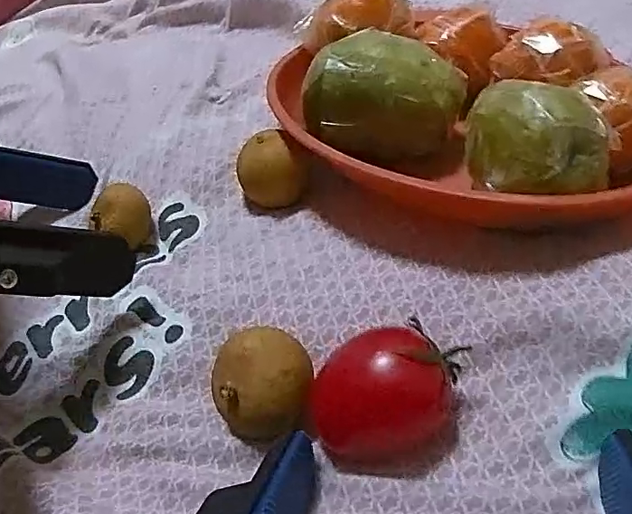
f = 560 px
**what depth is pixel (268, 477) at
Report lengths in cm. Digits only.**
9.9

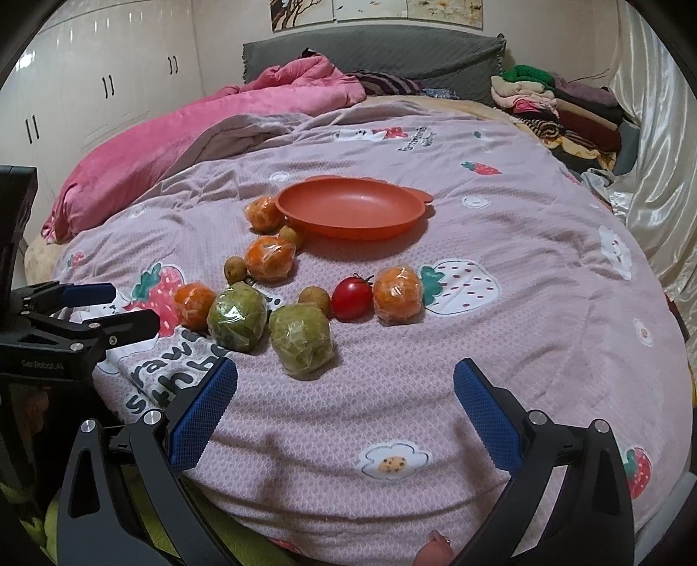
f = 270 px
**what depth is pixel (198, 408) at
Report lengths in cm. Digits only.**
7.2

